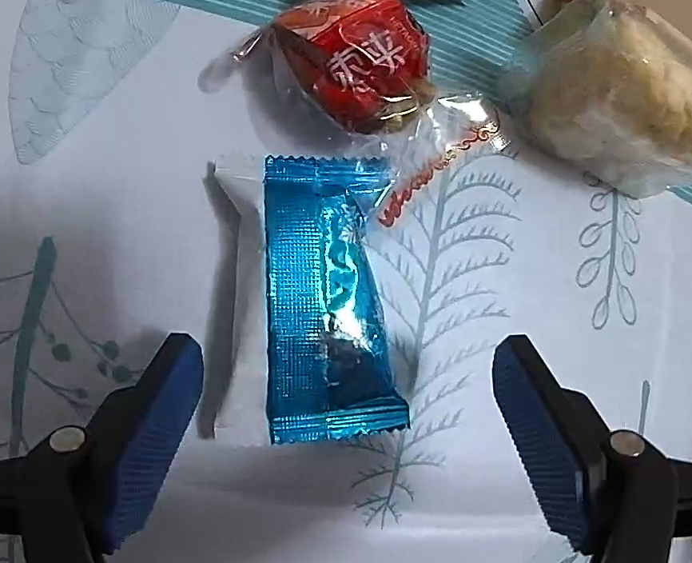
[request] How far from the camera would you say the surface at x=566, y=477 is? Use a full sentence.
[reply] The camera is separated from the surface at x=566, y=477 by 77 mm.
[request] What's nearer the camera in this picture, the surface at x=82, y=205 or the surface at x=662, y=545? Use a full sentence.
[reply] The nearer to the camera, of the surface at x=82, y=205 and the surface at x=662, y=545, is the surface at x=662, y=545.
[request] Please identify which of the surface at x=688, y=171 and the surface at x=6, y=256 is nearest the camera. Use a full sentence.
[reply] Of the two, the surface at x=688, y=171 and the surface at x=6, y=256, the one nearest the camera is the surface at x=6, y=256.
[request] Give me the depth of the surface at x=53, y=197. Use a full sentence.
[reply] The surface at x=53, y=197 appears at a camera distance of 124 mm.
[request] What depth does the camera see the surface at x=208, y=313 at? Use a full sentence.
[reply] The range from the camera to the surface at x=208, y=313 is 134 mm.
